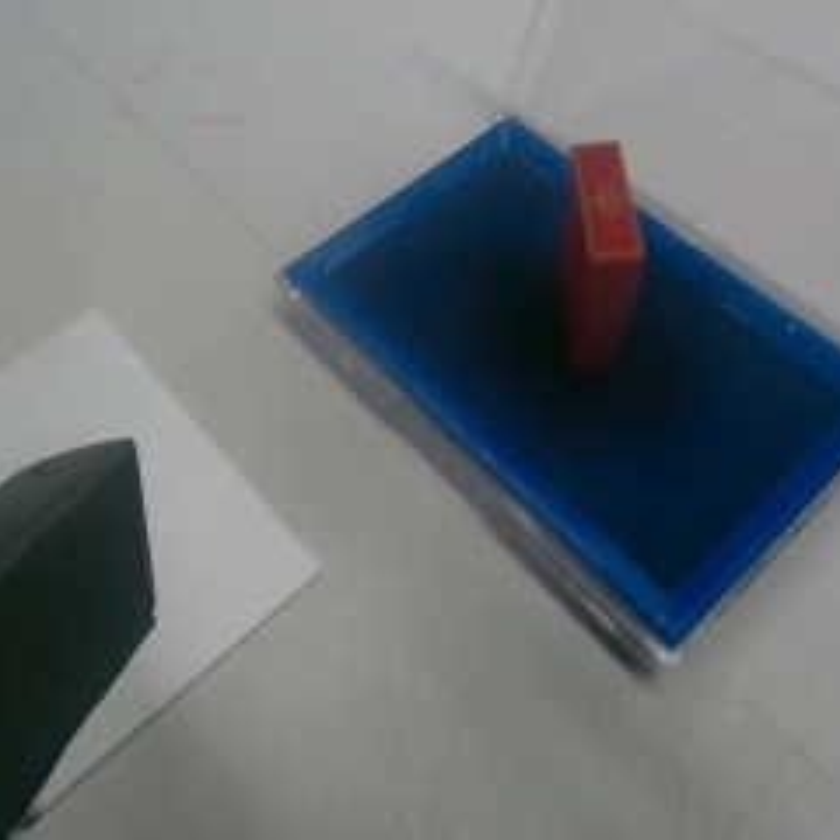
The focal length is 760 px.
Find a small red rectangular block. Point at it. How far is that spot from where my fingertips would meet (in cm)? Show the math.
Where the fingertips would meet: pixel (513, 463), depth ≈ 11.2 cm
Small red rectangular block: pixel (603, 257), depth ≈ 14.4 cm
Ahead = object depth - fingertip depth = 14.4 - 11.2 = 3.2 cm
Right of the fingertips ≈ 2.0 cm
Down from the fingertips ≈ -3.7 cm
Total distance = √(ahead² + right² + down²) = √(3.2² + 2.0² + (-3.7)²) = 5.3 cm
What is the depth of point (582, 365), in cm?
17.8
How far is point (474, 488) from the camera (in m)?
0.18
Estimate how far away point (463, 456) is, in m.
0.18
